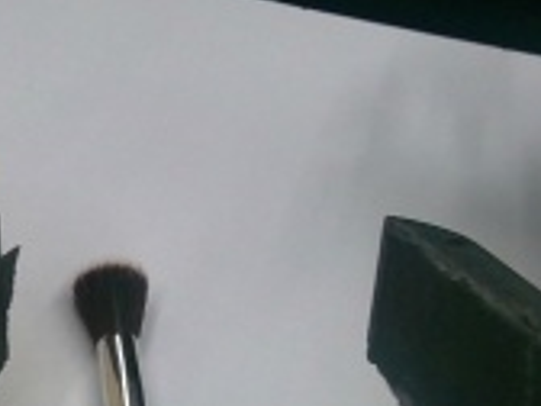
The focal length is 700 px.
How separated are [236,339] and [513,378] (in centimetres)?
17.4

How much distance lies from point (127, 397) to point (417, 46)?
0.323 meters

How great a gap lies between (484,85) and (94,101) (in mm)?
225

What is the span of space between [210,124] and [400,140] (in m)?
0.095

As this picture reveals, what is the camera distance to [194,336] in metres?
0.244

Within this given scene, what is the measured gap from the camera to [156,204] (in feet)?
0.967

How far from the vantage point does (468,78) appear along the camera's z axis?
43.6 cm

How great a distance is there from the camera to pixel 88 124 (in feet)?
1.083

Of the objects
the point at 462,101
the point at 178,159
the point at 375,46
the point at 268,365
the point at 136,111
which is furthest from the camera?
the point at 375,46

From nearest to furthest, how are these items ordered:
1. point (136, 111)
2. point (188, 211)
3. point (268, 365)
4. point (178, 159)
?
1. point (268, 365)
2. point (188, 211)
3. point (178, 159)
4. point (136, 111)

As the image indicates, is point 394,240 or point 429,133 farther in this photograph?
point 429,133

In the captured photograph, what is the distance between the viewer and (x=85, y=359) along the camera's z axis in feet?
0.742

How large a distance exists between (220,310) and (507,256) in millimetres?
130

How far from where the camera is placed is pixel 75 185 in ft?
0.963

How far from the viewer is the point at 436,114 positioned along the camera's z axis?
39.7 cm

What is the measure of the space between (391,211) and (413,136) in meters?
0.067

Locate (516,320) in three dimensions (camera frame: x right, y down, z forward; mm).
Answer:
(26, 13, 81)

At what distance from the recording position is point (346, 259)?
0.293 meters

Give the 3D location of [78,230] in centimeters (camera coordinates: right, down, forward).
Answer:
(-7.7, 1.1, 27.2)

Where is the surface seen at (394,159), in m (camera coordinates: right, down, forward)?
(0.057, -0.021, 0.355)

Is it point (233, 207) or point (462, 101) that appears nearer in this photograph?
point (233, 207)

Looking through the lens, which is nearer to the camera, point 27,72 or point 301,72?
point 27,72

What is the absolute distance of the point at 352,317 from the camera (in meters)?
0.269
